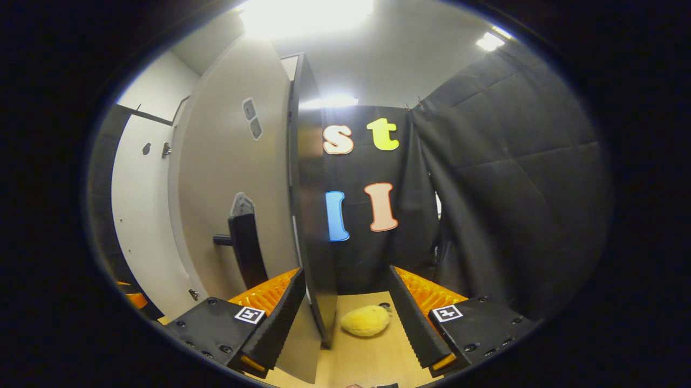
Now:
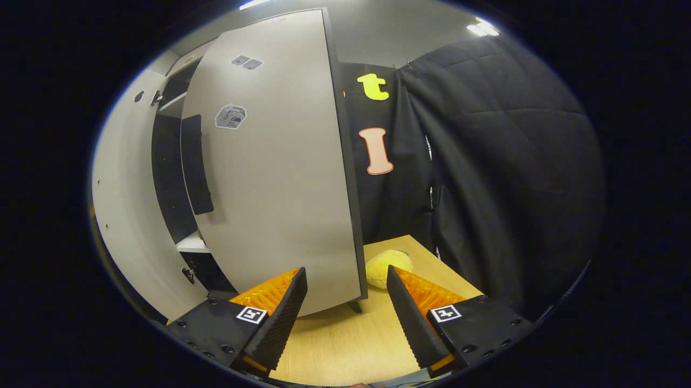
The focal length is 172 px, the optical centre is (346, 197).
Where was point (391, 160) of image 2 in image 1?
[396, 217]
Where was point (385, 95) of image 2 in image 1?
[395, 143]
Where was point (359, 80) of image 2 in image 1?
[369, 126]
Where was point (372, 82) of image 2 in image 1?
[382, 129]
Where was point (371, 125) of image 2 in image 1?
[377, 180]
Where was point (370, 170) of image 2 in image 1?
[373, 227]
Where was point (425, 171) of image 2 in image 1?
[432, 227]
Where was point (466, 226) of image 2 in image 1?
[466, 285]
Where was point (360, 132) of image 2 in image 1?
[366, 188]
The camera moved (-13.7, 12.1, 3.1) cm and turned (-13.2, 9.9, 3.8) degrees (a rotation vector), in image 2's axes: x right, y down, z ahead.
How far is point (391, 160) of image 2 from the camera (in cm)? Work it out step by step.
In image 1: (396, 217)
Lens distortion: small
Corrected for the turn = (396, 217) rotated by (13.2, -9.9, -3.8) degrees = (365, 175)
Disparity in x = 365 − 391 = -26 px
Pixels from centre = 365 − 346 = 19 px
Depth = (focal length × move right − pixels from centre × move ahead) / disparity = (172 × (-13.7) − 19 × 3.1) / (-26) = (-2356.4 − 58.9) / (-26) = -2415.3 / (-26) = 92.9 cm
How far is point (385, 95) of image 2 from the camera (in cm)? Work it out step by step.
In image 1: (395, 143)
Lens distortion: too large to triangulate
Estimated depth ≈ 87.2 cm
